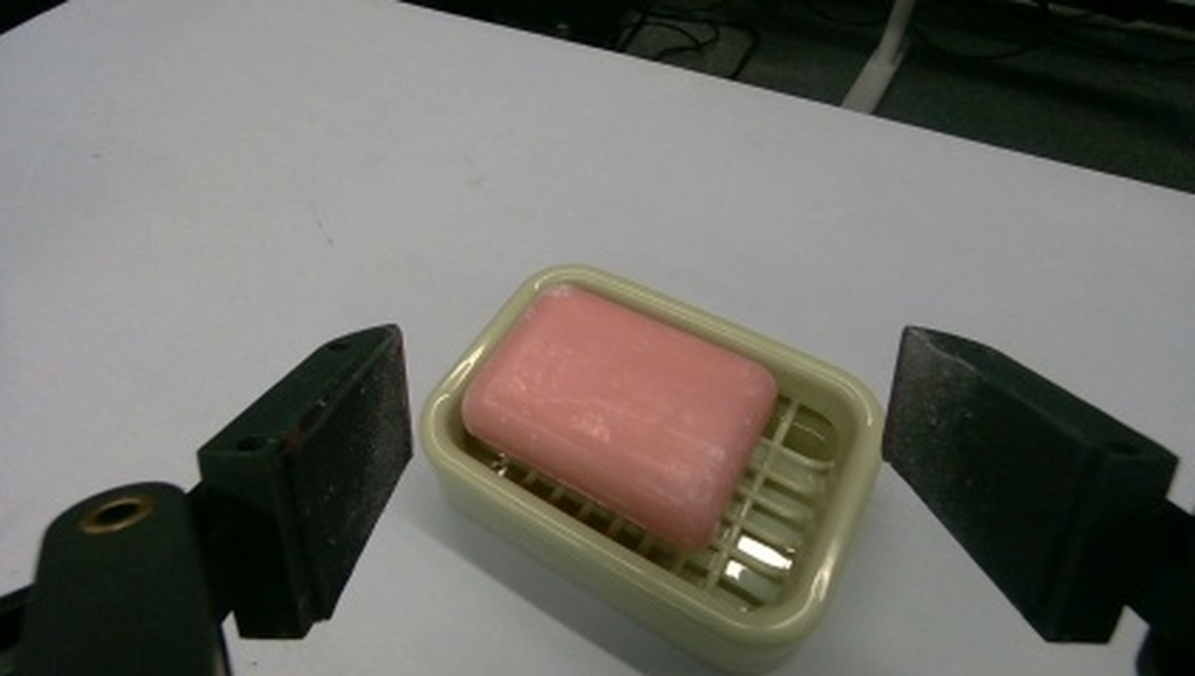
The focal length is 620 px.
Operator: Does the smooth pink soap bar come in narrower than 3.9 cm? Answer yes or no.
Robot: No
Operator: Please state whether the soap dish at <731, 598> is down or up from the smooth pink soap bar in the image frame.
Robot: Down
